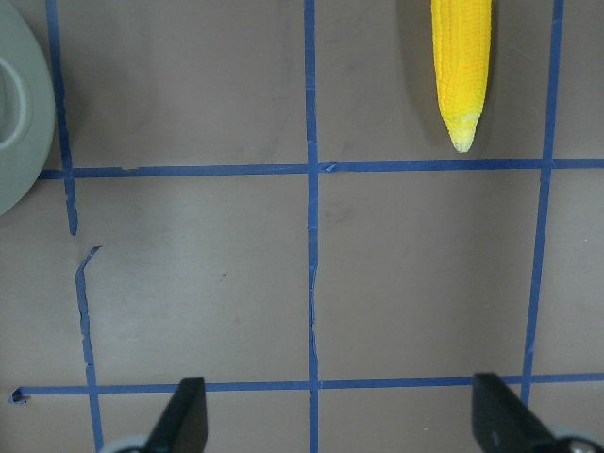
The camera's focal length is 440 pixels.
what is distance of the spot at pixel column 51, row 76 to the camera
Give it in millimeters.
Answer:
Approx. 416 mm
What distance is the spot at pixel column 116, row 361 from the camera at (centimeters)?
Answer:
Approx. 47.7 cm
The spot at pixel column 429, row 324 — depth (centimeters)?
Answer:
Approx. 47.5 cm
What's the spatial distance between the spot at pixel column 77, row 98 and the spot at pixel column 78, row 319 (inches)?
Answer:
Approx. 9.0 in
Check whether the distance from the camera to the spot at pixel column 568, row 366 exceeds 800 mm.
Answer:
No
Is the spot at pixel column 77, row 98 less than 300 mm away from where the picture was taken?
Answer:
No
